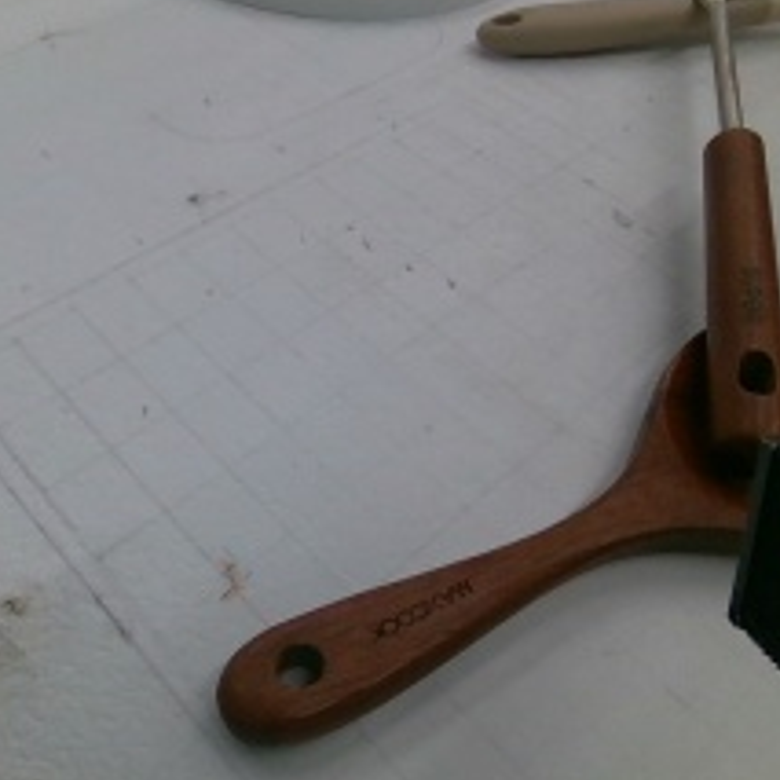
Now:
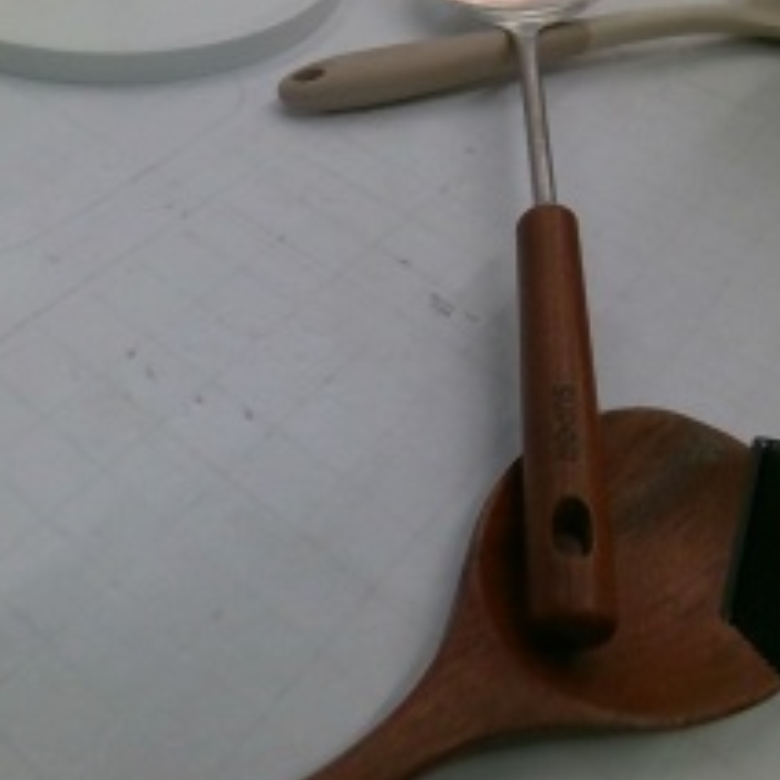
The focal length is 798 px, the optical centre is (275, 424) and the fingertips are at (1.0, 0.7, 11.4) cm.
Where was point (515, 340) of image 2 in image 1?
[700, 237]
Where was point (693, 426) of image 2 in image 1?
out of view
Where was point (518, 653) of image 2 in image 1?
[699, 474]
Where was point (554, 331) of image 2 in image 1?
[742, 225]
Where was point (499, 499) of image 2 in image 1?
[683, 361]
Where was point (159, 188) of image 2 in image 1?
[370, 103]
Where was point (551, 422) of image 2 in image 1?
[738, 295]
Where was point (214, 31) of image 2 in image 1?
out of view
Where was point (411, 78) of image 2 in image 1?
[600, 31]
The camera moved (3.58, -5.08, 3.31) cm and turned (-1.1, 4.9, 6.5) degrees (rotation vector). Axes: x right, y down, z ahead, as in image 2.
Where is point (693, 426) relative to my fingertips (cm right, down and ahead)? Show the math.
Same point in image 1: out of view, so can't triangulate
Depth ≈ 20.4 cm
Right of the camera = (x - centre x) · depth / focal length = (693 - 275) · 20.4 / 798 = 10.7 cm
Down from the camera = (y - centre y) · depth / focal length = (426 - 424) · 20.4 / 798 = 0.1 cm
Offset = (right, down, depth) - fingertips = (10.7, 0.1, 20.4) - (1.0, 0.7, 11.4) = (9.7, -0.6, 9.0) cm
Would the fingertips close on that exact spot? no
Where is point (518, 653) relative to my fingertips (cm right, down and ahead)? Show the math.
Same point in image 1: (699, 474)
Lens distortion: small
Corrected for the turn = (699, 474) rotated by (1.1, -4.9, -6.5) degrees = (617, 414)
Parallax in y = 414 - 653 = -239 px
Pixels from centre = 414 - 424 = -10 px
Depth = (focal length · move down - pixels from centre · move ahead) / parallax = (798 · (-5.08) - (-10) · 3.31) / (-239) = (-4053.84 - (-33.1)) / (-239) = -4020.74 / (-239) = 16.8 cm
Right of the camera = (x - centre x) · depth / focal length = (518 - 275) · 16.8 / 798 = 5.1 cm
Down from the camera = (y - centre y) · depth / focal length = (653 - 424) · 16.8 / 798 = 4.8 cm
Offset = (right, down, depth) - fingertips = (5.1, 4.8, 16.8) - (1.0, 0.7, 11.4) = (4.1, 4.1, 5.4) cm
Would the fingertips close on that exact spot? no
